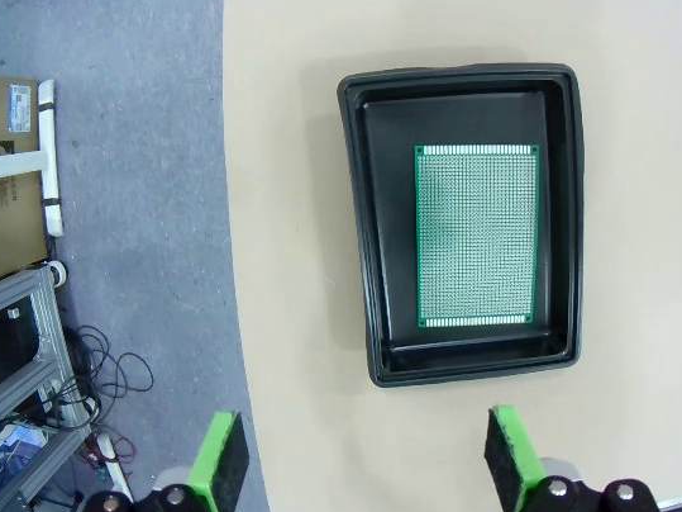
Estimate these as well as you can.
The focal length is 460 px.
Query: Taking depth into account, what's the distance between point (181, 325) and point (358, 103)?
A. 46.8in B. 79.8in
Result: A. 46.8in
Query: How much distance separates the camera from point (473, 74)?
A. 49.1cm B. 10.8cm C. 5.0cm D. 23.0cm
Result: D. 23.0cm
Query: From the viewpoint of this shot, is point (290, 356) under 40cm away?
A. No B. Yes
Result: B. Yes
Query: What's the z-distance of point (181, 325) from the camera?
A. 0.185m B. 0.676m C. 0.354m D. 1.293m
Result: D. 1.293m
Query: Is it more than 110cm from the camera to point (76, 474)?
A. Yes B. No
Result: A. Yes
